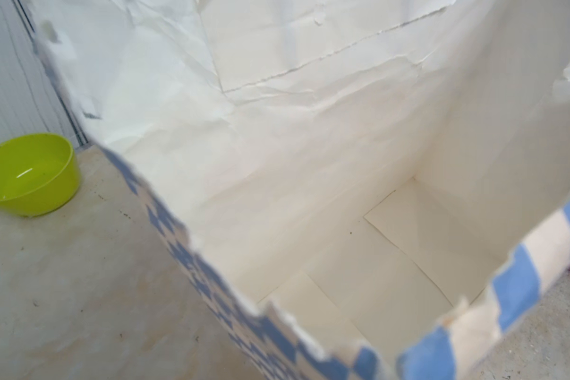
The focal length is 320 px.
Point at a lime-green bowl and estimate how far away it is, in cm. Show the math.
Location: (22, 177)
Opposite edges: (10, 139), (32, 216)
Size in pixels = √((32 − 10)² + (216 − 139)²) = 80 px
True size ≈ 9.7 cm
Distance = focal length × true size / size in pixels = 320 × 9.7 / 80 = 38.8 cm
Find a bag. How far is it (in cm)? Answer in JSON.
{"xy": [362, 117], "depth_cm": 23.2}
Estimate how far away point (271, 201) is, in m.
0.230
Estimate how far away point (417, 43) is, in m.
0.213
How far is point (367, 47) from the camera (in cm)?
19.0
